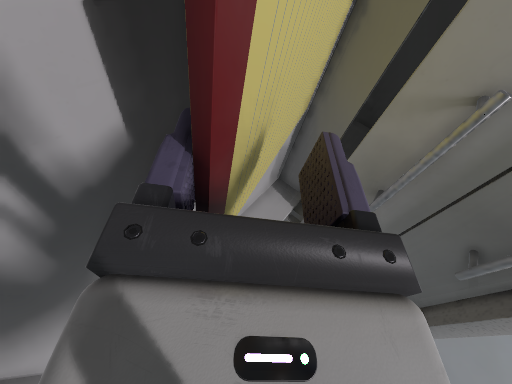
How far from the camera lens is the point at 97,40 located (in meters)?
0.094

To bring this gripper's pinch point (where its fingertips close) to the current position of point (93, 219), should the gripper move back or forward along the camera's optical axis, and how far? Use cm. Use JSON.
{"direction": "forward", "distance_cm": 2.5}

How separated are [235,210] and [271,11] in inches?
5.81

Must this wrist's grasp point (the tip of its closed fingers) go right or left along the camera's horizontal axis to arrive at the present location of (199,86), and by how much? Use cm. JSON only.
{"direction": "left", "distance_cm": 1.8}

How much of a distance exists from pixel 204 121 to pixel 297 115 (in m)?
0.242

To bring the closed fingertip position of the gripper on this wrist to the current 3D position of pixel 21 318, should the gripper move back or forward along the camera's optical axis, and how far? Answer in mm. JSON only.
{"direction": "forward", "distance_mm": 28}

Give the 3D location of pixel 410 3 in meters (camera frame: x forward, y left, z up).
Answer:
(0.252, -0.179, 0.218)

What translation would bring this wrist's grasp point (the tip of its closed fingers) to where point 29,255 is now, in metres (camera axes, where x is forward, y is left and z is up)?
(0.002, 0.137, -0.065)

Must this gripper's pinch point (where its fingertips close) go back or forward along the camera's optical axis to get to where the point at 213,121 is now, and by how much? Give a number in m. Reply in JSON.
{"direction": "back", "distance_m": 0.056}

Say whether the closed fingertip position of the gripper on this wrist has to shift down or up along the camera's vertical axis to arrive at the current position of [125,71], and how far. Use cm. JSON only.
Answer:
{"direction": "up", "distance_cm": 3.5}

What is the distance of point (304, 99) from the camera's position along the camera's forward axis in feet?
0.909

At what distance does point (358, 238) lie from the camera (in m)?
0.073

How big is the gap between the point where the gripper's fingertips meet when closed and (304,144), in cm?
34.9

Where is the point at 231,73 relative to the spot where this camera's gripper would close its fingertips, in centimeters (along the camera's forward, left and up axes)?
(-6.0, 0.9, 1.1)

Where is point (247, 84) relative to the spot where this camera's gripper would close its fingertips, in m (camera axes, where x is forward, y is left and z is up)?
(-0.043, 0.005, 0.016)

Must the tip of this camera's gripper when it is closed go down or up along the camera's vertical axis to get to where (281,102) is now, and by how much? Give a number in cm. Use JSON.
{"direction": "up", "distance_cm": 3.9}

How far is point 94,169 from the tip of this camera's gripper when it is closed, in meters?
0.099

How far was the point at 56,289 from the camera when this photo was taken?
167 mm

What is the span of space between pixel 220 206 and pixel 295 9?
106 millimetres

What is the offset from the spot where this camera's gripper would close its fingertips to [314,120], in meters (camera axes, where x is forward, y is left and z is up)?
(0.282, -0.109, 0.108)
